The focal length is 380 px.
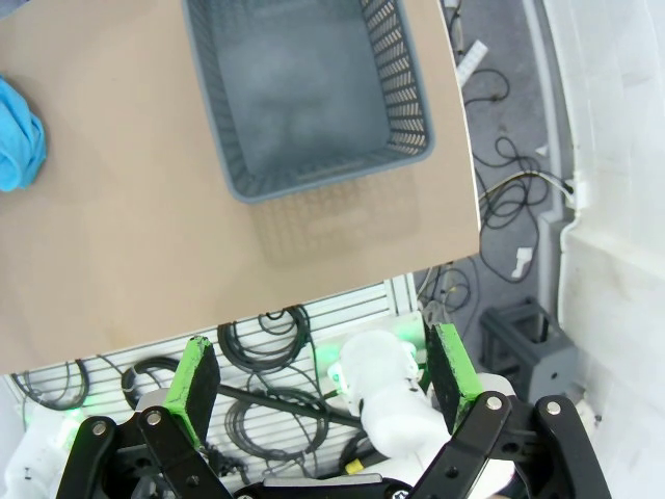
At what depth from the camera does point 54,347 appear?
0.52m

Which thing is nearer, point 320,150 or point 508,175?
point 320,150

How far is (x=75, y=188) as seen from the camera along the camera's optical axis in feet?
1.47

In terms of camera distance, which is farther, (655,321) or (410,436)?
(655,321)

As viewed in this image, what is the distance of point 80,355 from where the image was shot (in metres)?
0.53

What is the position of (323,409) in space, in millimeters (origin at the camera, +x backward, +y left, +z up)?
(-785, 19, -331)

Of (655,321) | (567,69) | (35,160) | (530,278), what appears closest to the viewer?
(35,160)

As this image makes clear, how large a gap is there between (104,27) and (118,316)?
0.43 metres

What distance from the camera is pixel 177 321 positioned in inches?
21.00

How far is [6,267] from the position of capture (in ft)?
1.51

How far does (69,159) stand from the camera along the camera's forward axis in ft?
1.42

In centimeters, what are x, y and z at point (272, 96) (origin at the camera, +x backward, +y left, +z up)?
(-45.3, 7.7, 20.8)

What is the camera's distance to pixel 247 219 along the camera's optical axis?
502mm

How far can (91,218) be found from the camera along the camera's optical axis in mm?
466

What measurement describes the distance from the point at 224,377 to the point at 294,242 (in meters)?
0.39

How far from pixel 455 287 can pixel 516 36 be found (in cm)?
116.7

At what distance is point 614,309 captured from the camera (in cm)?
127.0

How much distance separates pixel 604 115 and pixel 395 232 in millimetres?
1276

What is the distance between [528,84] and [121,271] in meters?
1.65

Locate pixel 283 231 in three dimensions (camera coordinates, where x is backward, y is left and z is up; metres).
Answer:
(-0.515, 0.067, 0.037)

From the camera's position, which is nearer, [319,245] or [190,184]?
[190,184]

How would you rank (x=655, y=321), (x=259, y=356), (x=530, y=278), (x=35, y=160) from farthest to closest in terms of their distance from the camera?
(x=530, y=278) > (x=655, y=321) > (x=259, y=356) > (x=35, y=160)

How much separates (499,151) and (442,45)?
114.7cm
